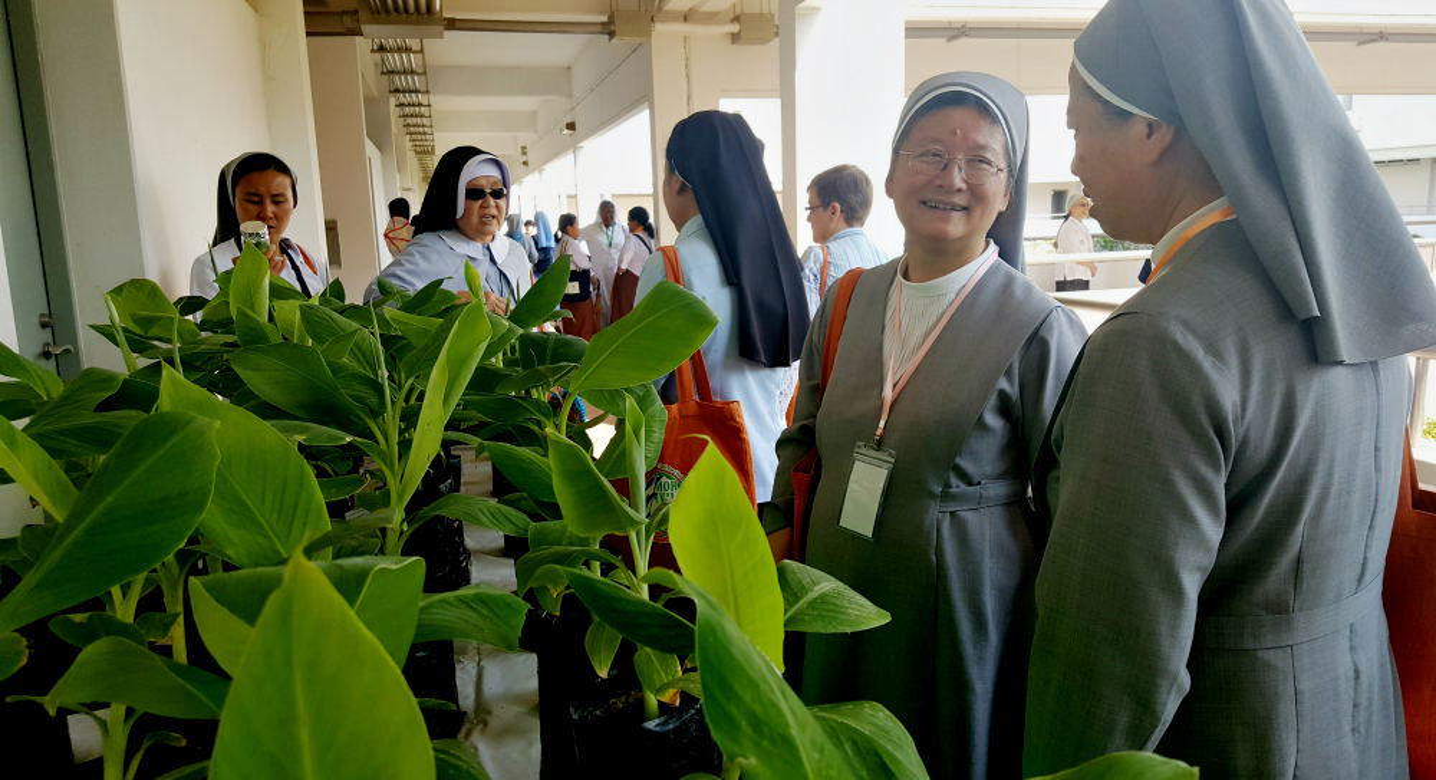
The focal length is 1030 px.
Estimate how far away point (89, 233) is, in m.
2.206
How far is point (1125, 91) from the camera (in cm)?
99.0
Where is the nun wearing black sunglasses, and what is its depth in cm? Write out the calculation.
Position in the image: (463, 233)
Edge pixels: (454, 292), (476, 148)
Apparent size = √((476 - 454)² + (292 - 148)²) = 146 px
Actual size ≈ 35.2 cm
Distance = focal length × actual size / apparent size = 1030 × 35.2 / 146 = 248.3 cm
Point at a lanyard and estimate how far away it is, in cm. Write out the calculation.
Position in the image: (925, 345)
Edge pixels: (873, 446), (992, 252)
Apparent size = √((992 - 873)² + (446 - 252)²) = 228 px
Actual size ≈ 29.7 cm
Distance = focal length × actual size / apparent size = 1030 × 29.7 / 228 = 134.2 cm
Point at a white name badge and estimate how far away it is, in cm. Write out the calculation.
Position in the image: (866, 489)
Edge pixels: (856, 533), (876, 448)
Apparent size = √((876 - 856)² + (533 - 448)²) = 87 px
Actual size ≈ 11.1 cm
Distance = focal length × actual size / apparent size = 1030 × 11.1 / 87 = 131.4 cm
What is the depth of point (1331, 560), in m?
0.950
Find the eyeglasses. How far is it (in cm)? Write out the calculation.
Position in the image: (964, 165)
Edge pixels: (898, 152), (1004, 171)
Apparent size = √((1004 - 898)² + (171 - 152)²) = 108 px
Actual size ≈ 14.3 cm
Distance = focal length × actual size / apparent size = 1030 × 14.3 / 108 = 136.4 cm
